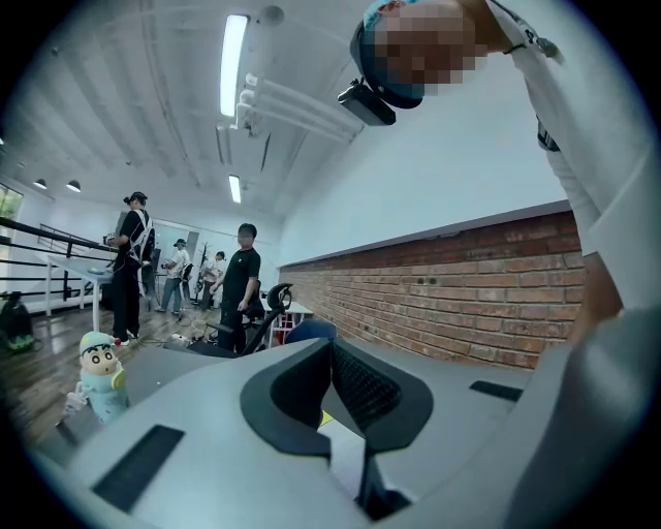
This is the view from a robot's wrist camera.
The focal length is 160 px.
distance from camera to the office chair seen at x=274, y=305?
Around 2.8 feet
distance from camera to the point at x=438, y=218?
Around 2.1 feet
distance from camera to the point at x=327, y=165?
Around 7.5 feet
